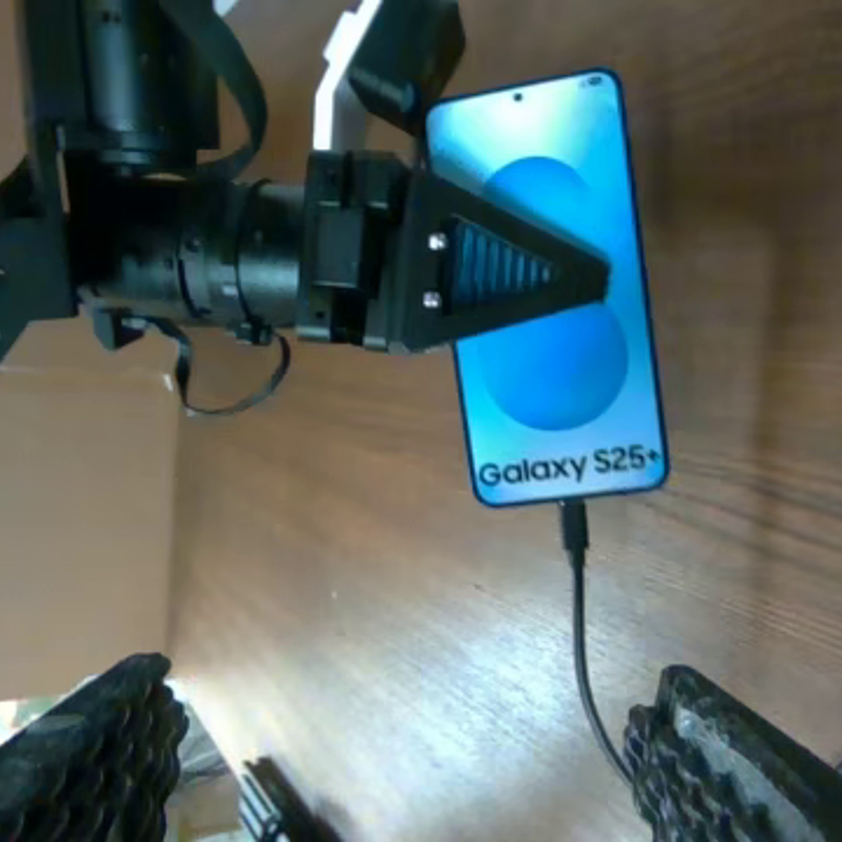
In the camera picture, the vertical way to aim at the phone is up.
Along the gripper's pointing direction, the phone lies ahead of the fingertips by 23.0 centimeters.
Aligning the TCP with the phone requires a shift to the right.
